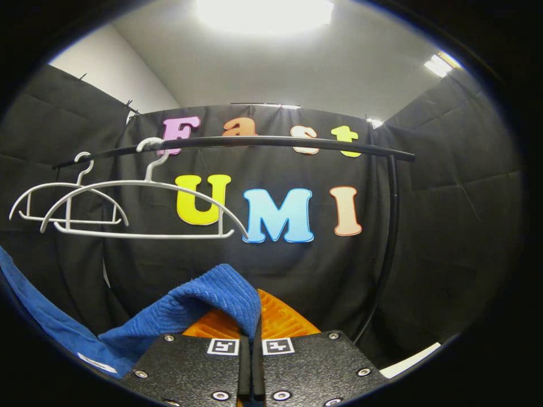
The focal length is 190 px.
(1) Need depth of the spot at pixel (x=284, y=333) from the camera. Measure in centimetres.
Solution: 7.6 centimeters
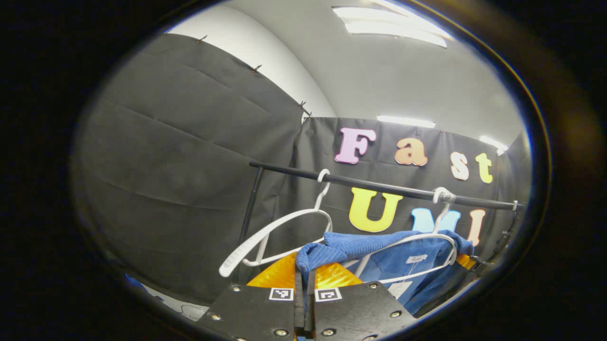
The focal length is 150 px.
(2) Need depth of the spot at pixel (x=184, y=228) from the camera. Measure in centimetres.
Solution: 57.1 centimeters
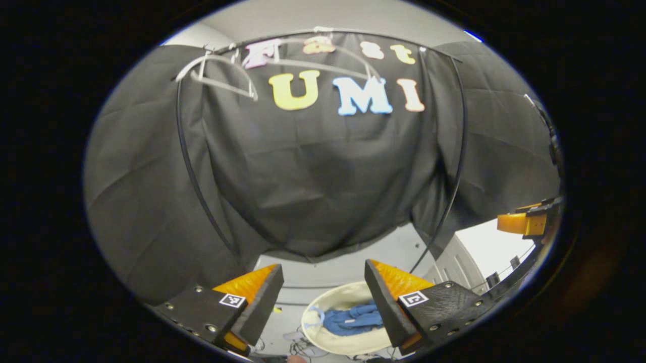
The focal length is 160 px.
(3) Need depth of the pale floor @ (x=348, y=257) from the camera. Measure in centimetres.
Solution: 112.4 centimeters
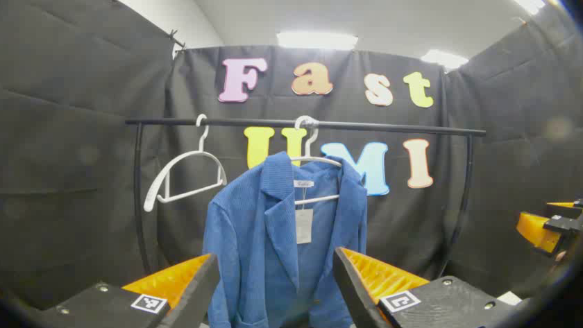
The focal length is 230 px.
(4) Need depth of the blue jacket @ (x=282, y=248) from the camera. Measure in centimetres.
Solution: 39.7 centimeters
